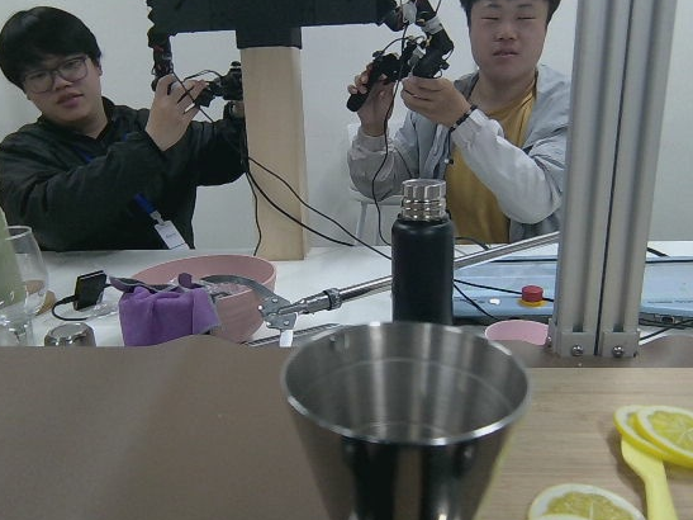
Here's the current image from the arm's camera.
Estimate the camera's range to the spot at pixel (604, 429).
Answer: 37.1 centimeters, roughly.
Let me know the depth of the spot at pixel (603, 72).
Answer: Looks like 42.3 centimeters.
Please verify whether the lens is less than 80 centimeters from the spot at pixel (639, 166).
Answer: Yes
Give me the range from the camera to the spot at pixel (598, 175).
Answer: It's about 44.4 centimeters away.
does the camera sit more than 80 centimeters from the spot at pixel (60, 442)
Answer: No
